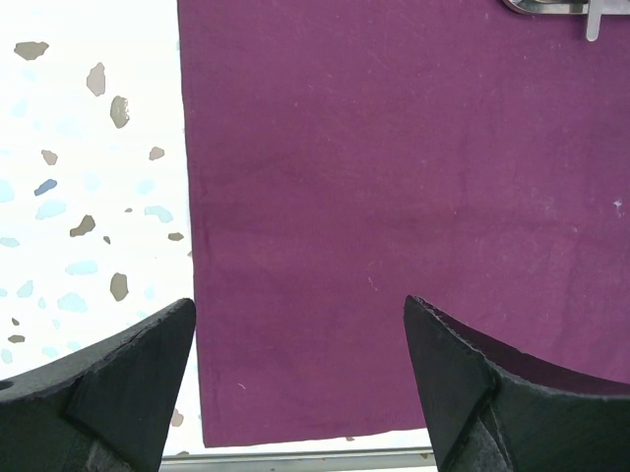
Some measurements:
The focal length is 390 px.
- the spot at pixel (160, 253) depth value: 268 mm
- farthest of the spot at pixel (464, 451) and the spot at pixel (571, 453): the spot at pixel (464, 451)
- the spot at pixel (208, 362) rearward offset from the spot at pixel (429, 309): 161 mm
